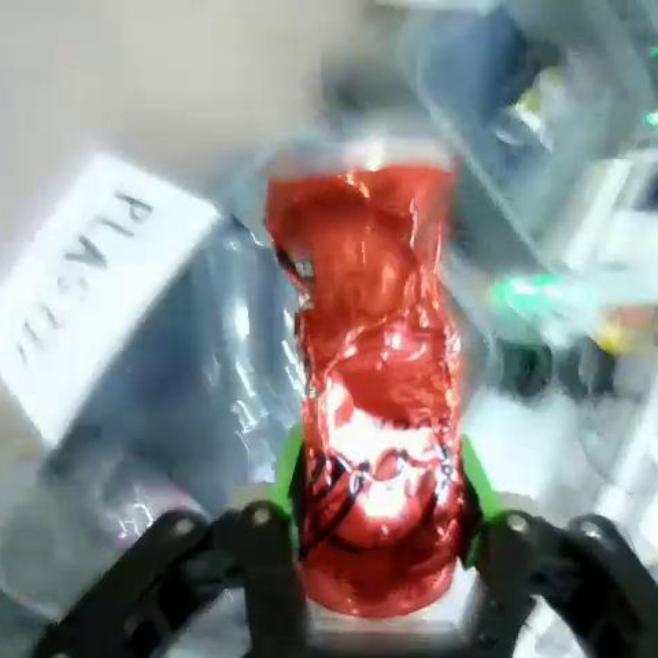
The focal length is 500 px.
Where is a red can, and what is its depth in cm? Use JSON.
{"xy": [377, 398], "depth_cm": 12.1}
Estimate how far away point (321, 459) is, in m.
0.12
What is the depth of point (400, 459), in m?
0.12
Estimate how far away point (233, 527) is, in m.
0.10
